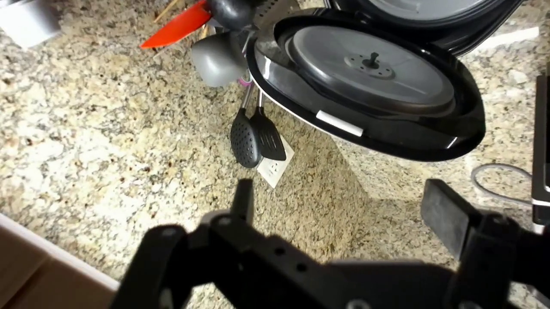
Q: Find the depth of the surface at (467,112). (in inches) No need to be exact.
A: 11 in
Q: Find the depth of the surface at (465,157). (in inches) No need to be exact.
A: 30 in
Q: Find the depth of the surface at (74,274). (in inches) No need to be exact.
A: 17 in
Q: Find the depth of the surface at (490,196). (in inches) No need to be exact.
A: 32 in
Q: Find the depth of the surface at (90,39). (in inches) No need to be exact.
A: 18 in
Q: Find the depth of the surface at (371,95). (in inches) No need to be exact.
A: 11 in
